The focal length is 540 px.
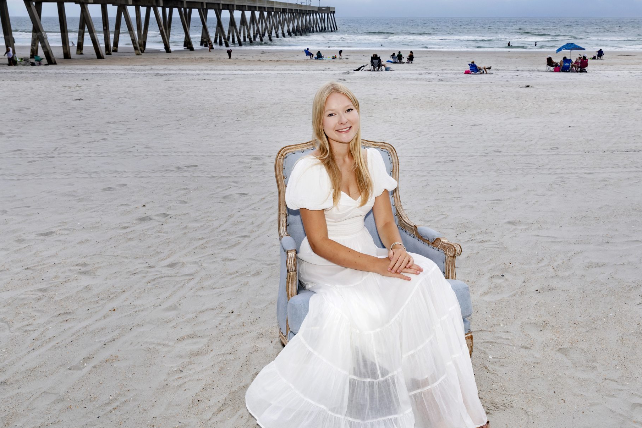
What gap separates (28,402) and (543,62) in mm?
27969

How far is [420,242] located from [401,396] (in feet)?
2.98

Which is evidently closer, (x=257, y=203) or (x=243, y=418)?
(x=243, y=418)

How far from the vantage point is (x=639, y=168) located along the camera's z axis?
6.65 m

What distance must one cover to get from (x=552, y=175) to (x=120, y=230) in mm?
4854

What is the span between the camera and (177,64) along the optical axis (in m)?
22.6

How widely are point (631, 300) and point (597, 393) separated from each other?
1157mm

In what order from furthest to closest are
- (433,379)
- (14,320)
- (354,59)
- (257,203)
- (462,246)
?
(354,59) > (257,203) > (462,246) > (14,320) > (433,379)

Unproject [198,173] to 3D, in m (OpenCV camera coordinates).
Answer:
(-1.48, -0.50, 6.68)

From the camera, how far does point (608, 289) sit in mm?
3704

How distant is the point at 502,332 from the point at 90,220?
376cm

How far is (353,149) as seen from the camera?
2737 mm

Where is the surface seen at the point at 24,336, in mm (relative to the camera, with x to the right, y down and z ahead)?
(-1723, 712, 3319)

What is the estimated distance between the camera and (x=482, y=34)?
6252 centimetres

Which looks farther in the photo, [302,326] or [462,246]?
[462,246]

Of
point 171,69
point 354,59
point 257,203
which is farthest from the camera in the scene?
point 354,59

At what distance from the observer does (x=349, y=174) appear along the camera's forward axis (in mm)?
2774

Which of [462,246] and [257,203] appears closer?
[462,246]

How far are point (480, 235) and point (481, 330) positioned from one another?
1551 mm

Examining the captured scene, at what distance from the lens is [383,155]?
10.4 ft

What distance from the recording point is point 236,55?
30427 mm

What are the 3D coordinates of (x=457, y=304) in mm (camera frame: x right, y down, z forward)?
(610, 402, 2390)

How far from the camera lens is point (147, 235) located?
4792 mm
